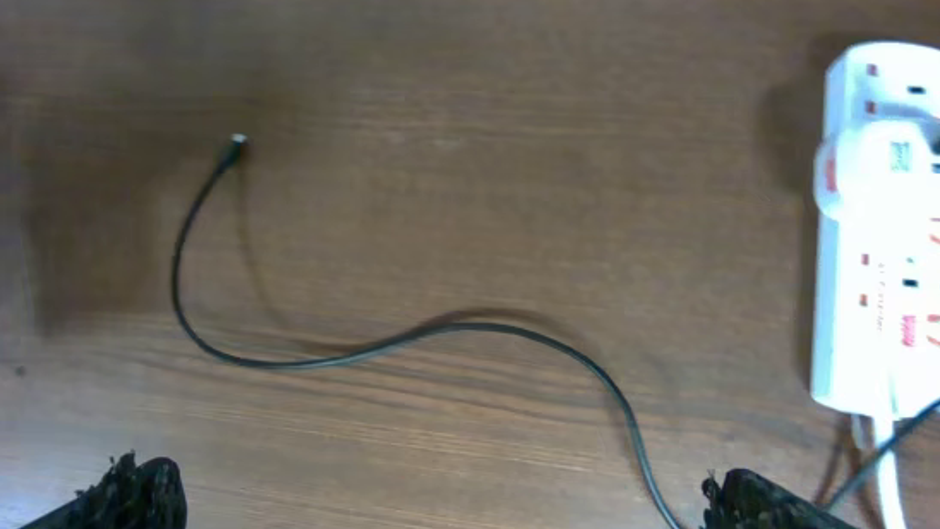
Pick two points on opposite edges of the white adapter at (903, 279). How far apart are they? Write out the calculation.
Actual span ≈ 20.7 cm
Opposite edges: (901, 418), (907, 45)
Span in pixels = sqrt((907 - 901)^2 + (418 - 45)^2) = 373 px
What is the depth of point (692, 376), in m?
0.326
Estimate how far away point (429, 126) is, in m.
0.367
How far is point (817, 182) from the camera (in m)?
0.304
